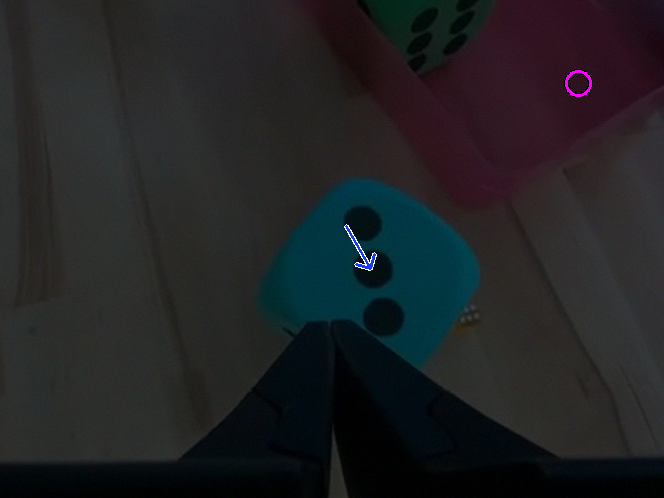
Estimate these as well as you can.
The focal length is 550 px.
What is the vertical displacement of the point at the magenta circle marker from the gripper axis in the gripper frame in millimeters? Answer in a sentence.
Shift 36 millimetres up to line up.

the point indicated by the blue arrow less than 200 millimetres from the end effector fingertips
yes

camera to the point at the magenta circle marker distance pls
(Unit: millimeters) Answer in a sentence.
It's 354 millimetres away.

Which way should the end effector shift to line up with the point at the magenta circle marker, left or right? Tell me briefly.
The point at the magenta circle marker? right.

